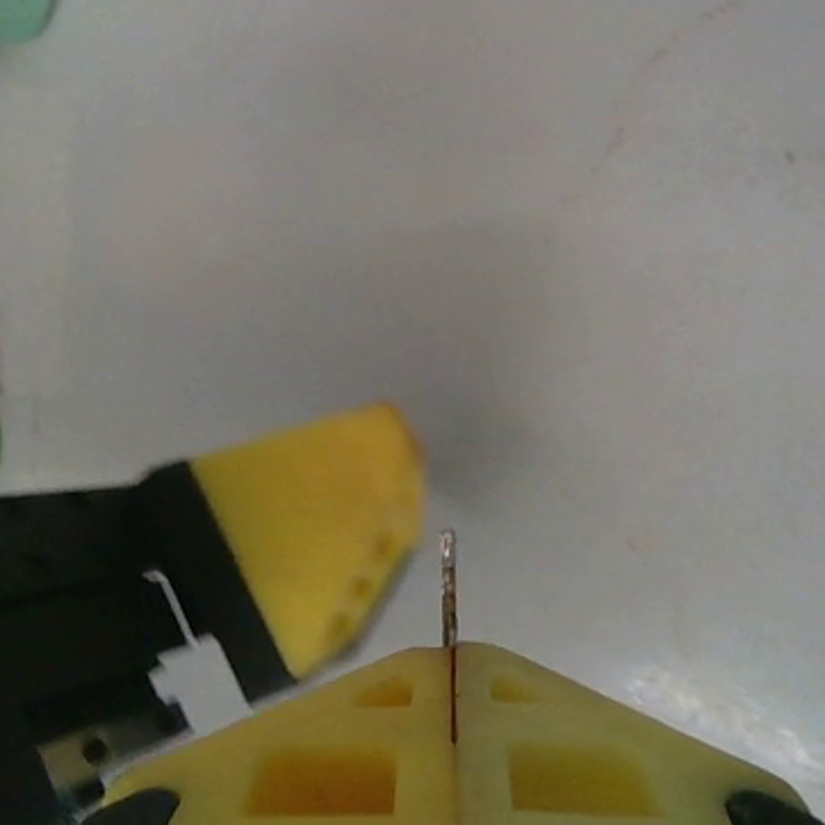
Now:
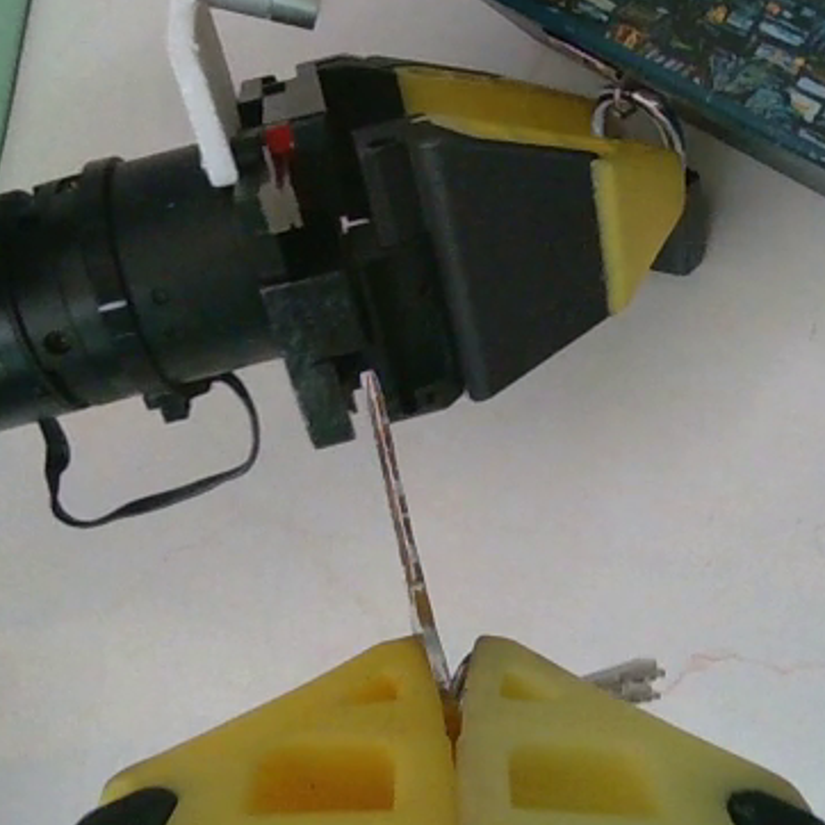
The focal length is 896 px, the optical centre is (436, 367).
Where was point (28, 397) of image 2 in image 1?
moved
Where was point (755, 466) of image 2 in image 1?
out of view
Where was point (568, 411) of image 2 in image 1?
out of view
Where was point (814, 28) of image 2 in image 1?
out of view
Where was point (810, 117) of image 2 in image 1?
out of view
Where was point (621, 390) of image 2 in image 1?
out of view
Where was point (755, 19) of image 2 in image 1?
out of view
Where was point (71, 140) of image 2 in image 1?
out of view
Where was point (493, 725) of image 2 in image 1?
on the gripper
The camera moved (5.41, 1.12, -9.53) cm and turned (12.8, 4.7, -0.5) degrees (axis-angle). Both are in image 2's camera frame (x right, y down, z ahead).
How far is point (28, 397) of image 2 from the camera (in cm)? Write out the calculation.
In image 1: it moved, so can't triangulate
Depth by eye ≈ 20.5 cm
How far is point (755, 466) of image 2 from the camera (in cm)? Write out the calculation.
In image 1: out of view, so can't triangulate
Depth by eye ≈ 22.0 cm
